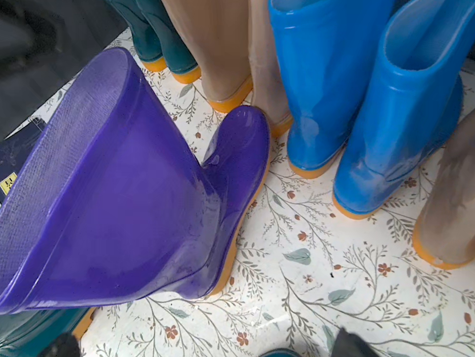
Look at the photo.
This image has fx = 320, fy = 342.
### Suppose a detector swapped the horizontal pixel positions of the blue boot at pixel (411, 109) and the purple boot at pixel (117, 220), with x growing rightward. Would the x-value it gives the blue boot at pixel (411, 109) be too large or too small?
Too small

### Is it false that the blue boot at pixel (411, 109) sits left of the photo's centre?
Yes

### If a curtain were drawn across the photo starting from the left edge, would the purple boot at pixel (117, 220) be hidden before the centre is?
Yes

